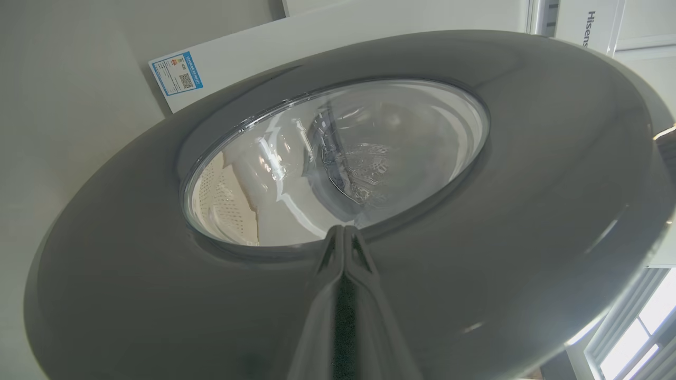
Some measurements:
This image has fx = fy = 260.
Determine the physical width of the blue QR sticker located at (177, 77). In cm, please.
7.0 cm
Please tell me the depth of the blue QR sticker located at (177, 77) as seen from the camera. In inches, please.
20.1 in
